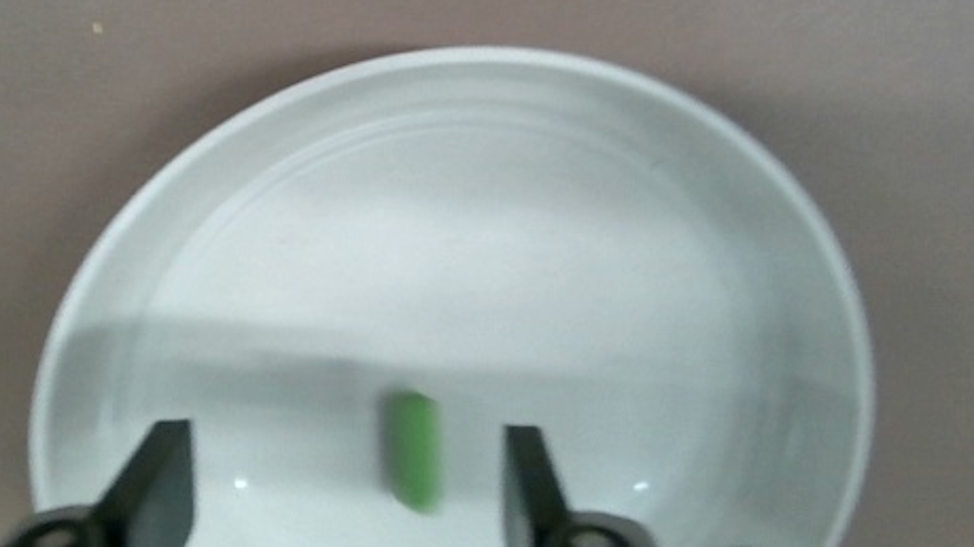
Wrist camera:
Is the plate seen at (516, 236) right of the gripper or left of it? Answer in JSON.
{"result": "right"}
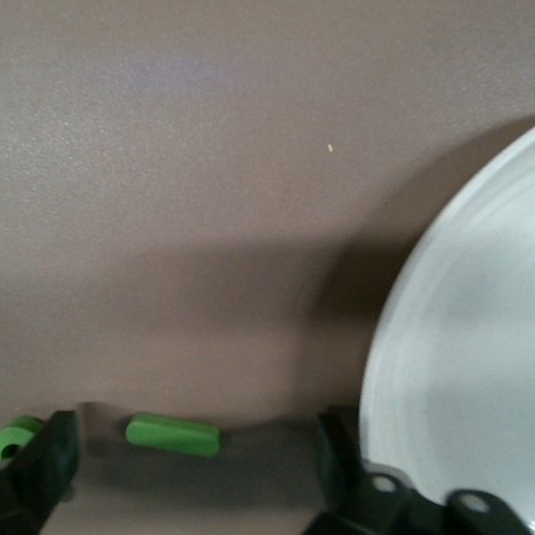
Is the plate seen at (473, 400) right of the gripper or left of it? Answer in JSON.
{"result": "right"}
